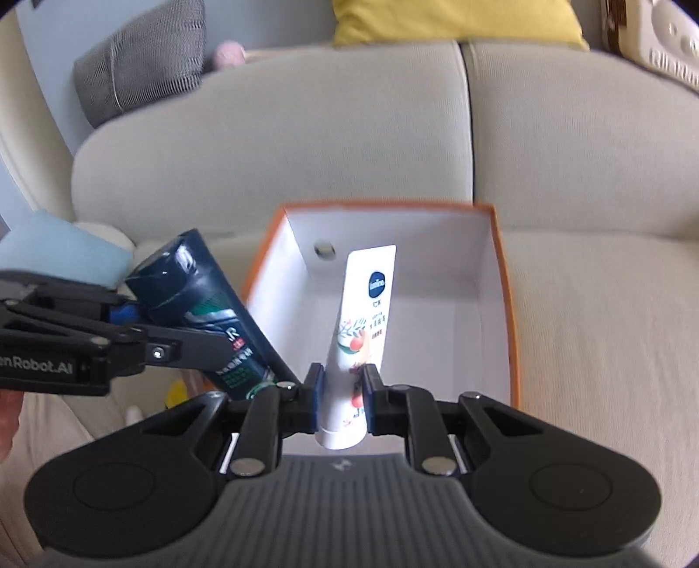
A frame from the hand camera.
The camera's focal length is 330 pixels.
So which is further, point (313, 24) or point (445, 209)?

point (313, 24)

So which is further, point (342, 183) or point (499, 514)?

point (342, 183)

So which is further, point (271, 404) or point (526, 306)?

point (526, 306)

